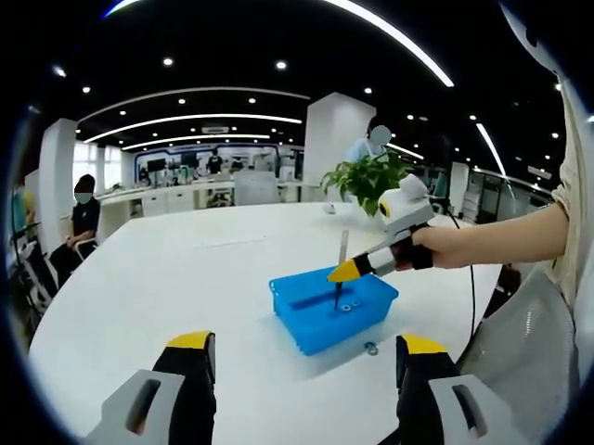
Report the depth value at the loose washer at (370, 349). Around 23.1 cm.
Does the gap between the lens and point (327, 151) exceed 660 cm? no
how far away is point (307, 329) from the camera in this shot 20.5 cm.
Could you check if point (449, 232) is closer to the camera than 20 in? yes
